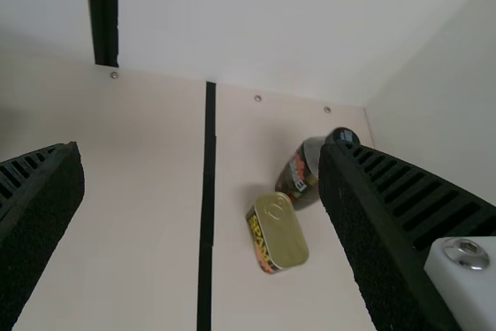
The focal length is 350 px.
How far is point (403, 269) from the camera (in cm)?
6.4
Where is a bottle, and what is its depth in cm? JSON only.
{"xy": [298, 173], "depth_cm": 46.0}
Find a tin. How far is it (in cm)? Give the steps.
Pixel: (278, 233)
Edges: (264, 194), (287, 269)
Apparent size = √((287 - 264)² + (269 - 194)²) = 78 px
Real size ≈ 10.0 cm
Distance = focal length · real size / apparent size = 350 · 10.0 / 78 = 44.9 cm
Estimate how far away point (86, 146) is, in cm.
50.8
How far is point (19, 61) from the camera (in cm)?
55.9
